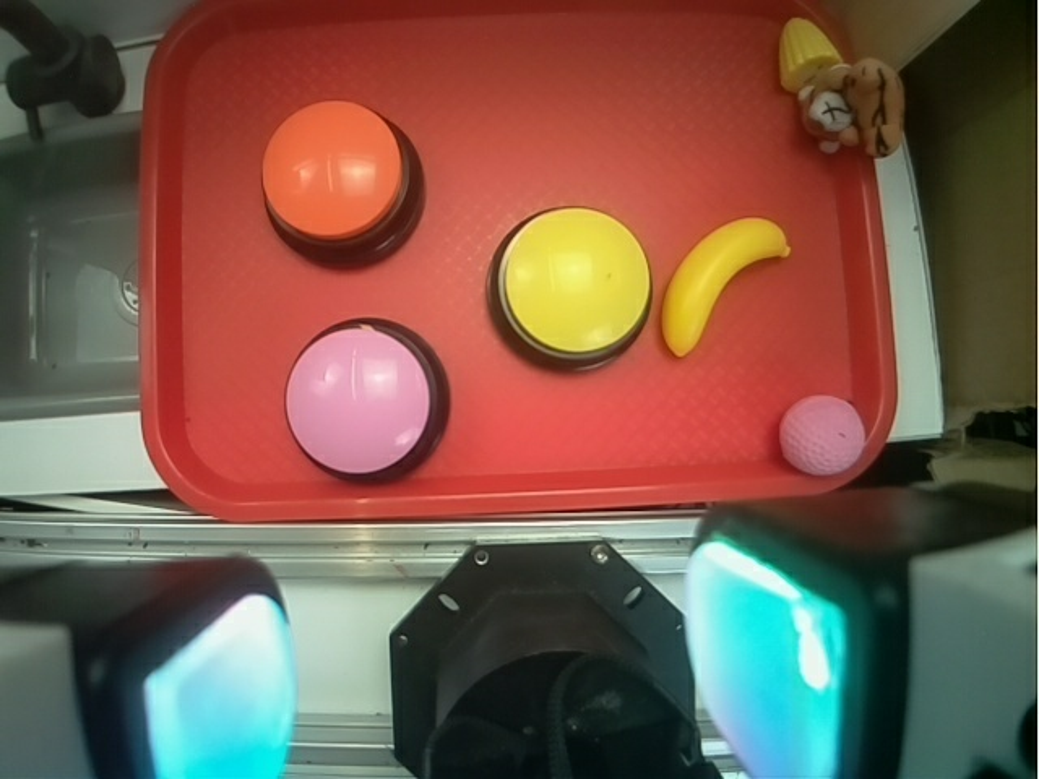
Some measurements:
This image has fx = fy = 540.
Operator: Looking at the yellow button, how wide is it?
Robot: 7.4 cm
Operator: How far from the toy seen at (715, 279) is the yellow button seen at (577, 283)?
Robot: 7.6 cm
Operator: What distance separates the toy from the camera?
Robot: 27.5 cm
